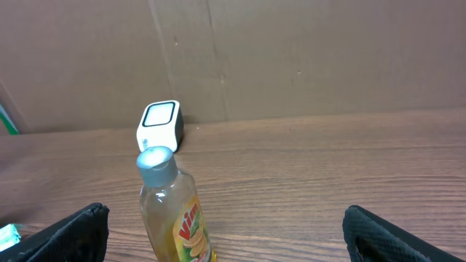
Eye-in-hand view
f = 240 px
### The yellow dish-soap bottle, relative to the gripper: left side or right side?
left

### What is the forward (approach-axis) distance from the jaw tips to the yellow dish-soap bottle, in inches? A rough figure will do.
4

